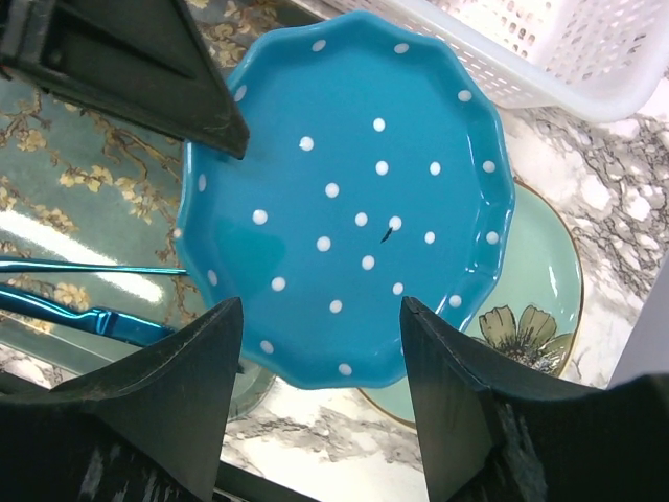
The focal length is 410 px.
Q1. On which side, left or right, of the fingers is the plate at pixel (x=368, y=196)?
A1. Right

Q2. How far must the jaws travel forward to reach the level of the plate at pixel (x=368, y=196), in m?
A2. 0.089 m

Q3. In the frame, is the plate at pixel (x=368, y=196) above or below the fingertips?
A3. Above

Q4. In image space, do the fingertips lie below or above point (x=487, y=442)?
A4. Above

